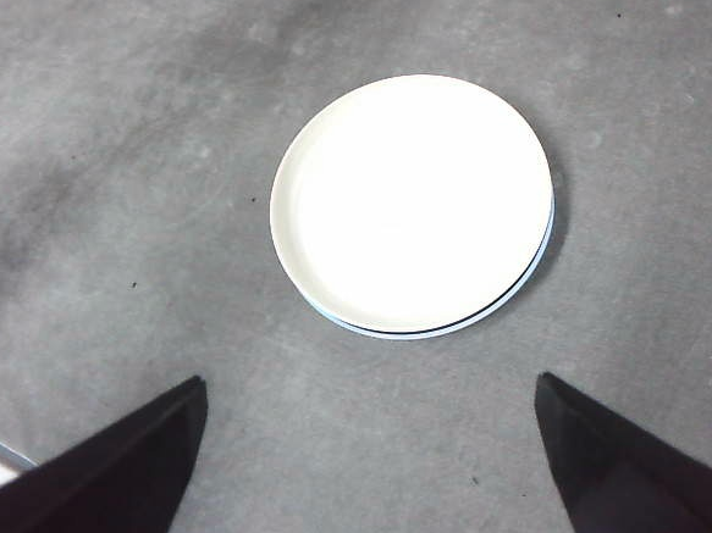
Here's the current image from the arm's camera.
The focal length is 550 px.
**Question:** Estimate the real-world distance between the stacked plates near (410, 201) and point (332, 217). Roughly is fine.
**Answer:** 6 cm

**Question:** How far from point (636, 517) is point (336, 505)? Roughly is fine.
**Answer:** 29 cm

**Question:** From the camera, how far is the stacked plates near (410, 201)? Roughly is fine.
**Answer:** 42 cm

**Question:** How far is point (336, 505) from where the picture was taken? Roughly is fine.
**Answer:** 35 cm

